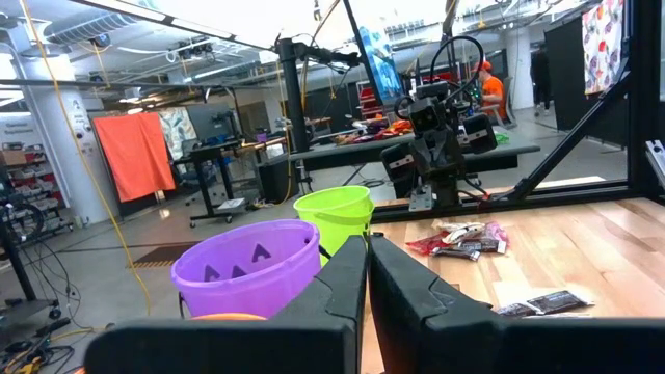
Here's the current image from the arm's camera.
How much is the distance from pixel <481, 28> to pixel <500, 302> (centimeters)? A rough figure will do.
526 cm
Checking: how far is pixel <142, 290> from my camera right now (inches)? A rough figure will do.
110 in
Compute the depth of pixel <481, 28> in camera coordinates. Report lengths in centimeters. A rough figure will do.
470 cm
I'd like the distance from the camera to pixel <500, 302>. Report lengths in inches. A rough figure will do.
16 in
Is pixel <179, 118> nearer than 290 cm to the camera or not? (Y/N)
N
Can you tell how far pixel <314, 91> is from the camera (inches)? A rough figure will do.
193 in
